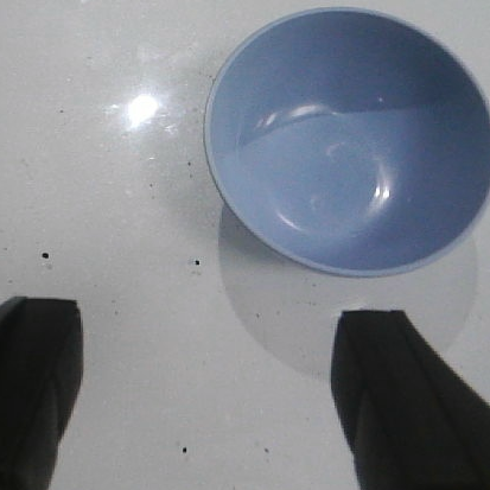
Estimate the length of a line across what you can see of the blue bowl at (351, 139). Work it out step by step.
True span ≈ 13.4 cm
Opposite edges: (219, 76), (482, 207)
Apparent span = √((482 − 219)² + (207 − 76)²) = 294 px
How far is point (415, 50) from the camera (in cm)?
29.7
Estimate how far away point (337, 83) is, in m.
0.324
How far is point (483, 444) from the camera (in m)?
0.077
